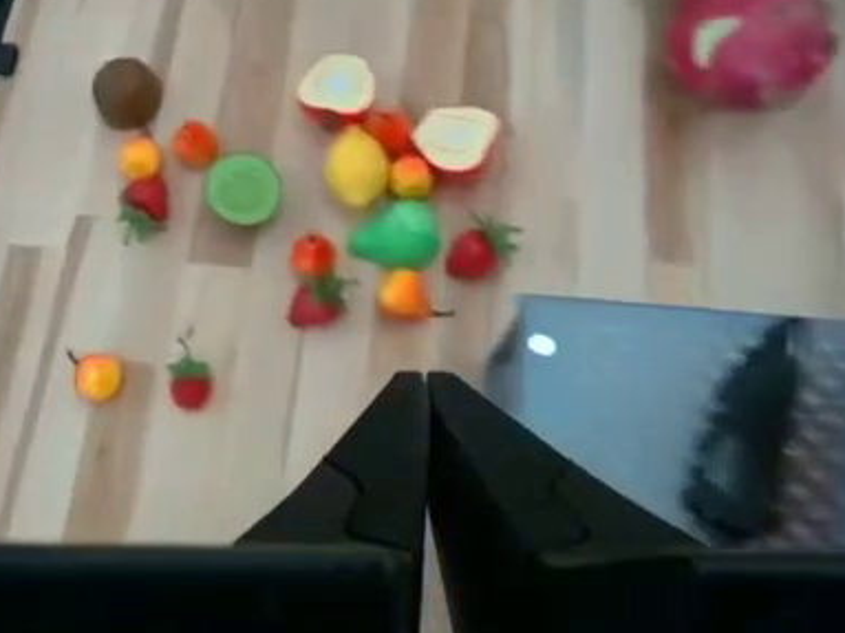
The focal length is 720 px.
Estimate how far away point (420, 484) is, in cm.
7.0
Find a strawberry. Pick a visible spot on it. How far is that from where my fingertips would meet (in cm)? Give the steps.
Where the fingertips would meet: at (427, 399), depth ≈ 10.9 cm
Strawberry: at (482, 245), depth ≈ 46.0 cm
Ahead = object depth - fingertip depth = 46.0 - 10.9 = 35.1 cm
Right of the fingertips ≈ 6.9 cm
Down from the fingertips ≈ -3.9 cm
Distance = sqrt(ahead^2 + right^2 + down^2) = sqrt(35.1^2 + 6.9^2 + (-3.9)^2) = 36.0 cm
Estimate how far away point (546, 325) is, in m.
0.329
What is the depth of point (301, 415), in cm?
46.0
